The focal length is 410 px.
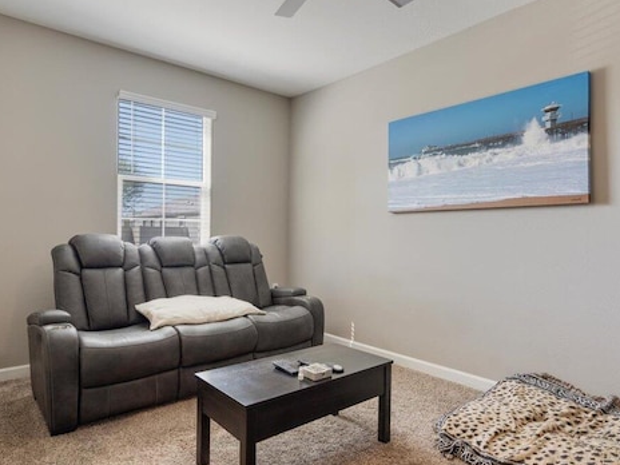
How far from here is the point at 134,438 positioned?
2.21 metres

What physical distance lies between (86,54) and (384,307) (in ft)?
10.9

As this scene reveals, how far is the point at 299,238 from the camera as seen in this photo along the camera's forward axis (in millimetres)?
4662

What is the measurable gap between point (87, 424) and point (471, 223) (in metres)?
2.86

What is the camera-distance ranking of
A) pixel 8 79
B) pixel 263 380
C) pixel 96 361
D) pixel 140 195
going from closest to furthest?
1. pixel 263 380
2. pixel 96 361
3. pixel 8 79
4. pixel 140 195

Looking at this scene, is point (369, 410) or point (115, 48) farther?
point (115, 48)

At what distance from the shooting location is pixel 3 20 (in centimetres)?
311

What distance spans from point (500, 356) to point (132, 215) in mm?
3251

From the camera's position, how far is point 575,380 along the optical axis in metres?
2.57

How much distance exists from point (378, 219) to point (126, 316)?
7.37 ft

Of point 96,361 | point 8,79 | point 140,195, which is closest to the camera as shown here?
point 96,361

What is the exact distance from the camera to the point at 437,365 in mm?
3266

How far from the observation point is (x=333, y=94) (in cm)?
431

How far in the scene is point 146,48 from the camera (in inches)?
143

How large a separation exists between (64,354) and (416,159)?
2.82 meters

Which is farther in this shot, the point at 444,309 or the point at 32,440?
the point at 444,309

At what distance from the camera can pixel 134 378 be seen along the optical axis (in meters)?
2.48

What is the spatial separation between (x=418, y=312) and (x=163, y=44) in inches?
122

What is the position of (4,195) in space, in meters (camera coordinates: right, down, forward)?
(-2.27, -0.27, 3.10)

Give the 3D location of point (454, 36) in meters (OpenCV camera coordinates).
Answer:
(1.12, -1.51, 3.25)

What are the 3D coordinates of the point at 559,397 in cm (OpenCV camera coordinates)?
(149, 99, 243)

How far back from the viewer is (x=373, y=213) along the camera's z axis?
3.84 metres

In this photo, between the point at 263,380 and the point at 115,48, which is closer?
the point at 263,380
